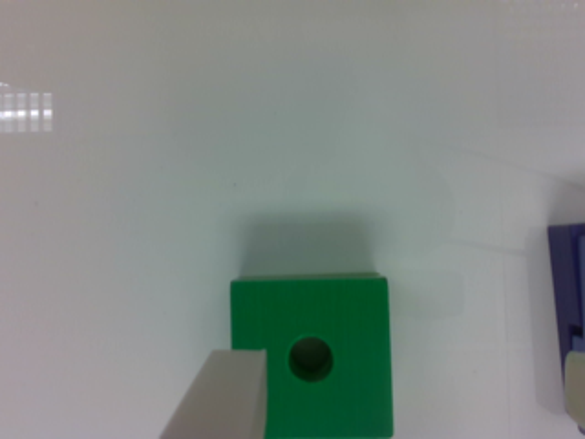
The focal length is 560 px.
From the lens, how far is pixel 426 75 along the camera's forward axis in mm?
241

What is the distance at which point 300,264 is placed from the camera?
0.787 ft

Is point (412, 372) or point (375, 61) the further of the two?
point (375, 61)

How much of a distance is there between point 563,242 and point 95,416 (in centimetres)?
20.5

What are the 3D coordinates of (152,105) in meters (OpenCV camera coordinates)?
(-0.060, -0.049, 0.241)

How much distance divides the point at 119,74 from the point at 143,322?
10.7 cm

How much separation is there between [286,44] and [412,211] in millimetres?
89

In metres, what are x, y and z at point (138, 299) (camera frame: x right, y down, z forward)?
(-0.066, 0.034, 0.240)

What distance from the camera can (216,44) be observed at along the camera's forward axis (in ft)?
0.79

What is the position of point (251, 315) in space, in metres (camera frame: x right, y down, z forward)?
(-0.016, 0.037, 0.215)

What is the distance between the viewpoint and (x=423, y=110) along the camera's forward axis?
0.24 meters

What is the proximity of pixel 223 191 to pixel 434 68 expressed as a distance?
10.4 cm

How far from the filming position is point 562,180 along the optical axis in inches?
9.46

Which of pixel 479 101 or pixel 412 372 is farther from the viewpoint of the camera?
pixel 479 101

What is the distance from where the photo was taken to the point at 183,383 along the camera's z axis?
0.24 meters

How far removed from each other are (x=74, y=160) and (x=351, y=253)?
12.5cm

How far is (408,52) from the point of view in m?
0.24

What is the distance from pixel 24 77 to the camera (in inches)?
9.50

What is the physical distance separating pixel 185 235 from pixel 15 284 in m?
0.07

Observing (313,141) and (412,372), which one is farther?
(313,141)

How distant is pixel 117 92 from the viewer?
24.1cm
